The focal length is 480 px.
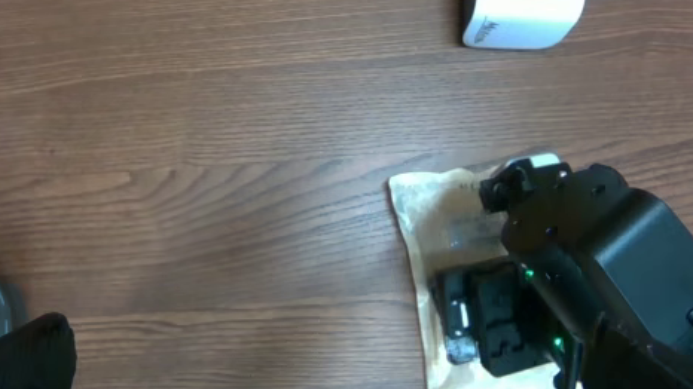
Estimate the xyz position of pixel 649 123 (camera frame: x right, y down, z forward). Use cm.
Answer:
(27.5, -6.5, 44.8)

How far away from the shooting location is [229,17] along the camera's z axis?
0.437m

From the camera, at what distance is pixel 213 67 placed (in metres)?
0.431

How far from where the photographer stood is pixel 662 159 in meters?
0.446

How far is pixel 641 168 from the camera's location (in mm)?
444

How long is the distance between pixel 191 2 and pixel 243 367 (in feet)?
1.088

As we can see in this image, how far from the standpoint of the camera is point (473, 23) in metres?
0.407

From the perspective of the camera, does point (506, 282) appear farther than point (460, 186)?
No

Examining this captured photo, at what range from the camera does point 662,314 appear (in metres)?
0.185

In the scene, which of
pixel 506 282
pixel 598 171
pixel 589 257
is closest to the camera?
pixel 589 257

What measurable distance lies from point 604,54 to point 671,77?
65mm

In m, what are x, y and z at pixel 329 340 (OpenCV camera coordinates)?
(-0.015, 0.123, 0.413)

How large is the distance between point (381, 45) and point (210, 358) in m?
0.314

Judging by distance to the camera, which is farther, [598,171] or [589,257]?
[598,171]

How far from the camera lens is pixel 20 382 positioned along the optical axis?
73 mm

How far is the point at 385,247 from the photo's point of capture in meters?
0.424

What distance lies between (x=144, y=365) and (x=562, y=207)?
35.1 centimetres

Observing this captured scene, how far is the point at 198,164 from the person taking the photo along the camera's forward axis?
0.422 metres

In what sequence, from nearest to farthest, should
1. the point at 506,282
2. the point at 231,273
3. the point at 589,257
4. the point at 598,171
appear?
the point at 589,257
the point at 598,171
the point at 506,282
the point at 231,273

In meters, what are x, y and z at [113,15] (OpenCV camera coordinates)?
(-0.217, -0.167, 0.431)

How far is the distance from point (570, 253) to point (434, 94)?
26.7cm

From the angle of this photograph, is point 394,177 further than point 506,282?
Yes

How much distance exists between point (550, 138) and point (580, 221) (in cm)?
25.9
